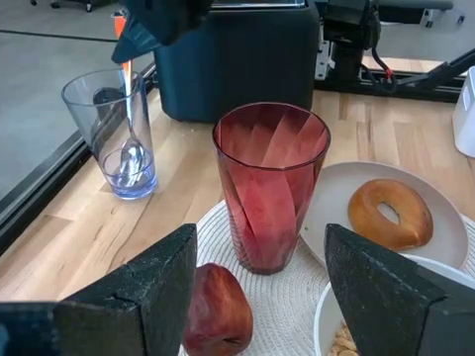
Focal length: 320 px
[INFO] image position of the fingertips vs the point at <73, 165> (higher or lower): Lower
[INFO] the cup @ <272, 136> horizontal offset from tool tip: 2.6 centimetres right
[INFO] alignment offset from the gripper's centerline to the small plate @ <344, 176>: 13.6 centimetres right and 8.2 centimetres down
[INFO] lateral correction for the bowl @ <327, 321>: Right
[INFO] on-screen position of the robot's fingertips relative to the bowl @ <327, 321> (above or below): Above
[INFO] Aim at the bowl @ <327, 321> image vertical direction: Down
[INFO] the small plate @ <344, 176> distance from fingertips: 33.9 centimetres
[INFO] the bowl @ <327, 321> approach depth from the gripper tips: 9.4 centimetres
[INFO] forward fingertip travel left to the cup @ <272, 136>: 19.1 centimetres
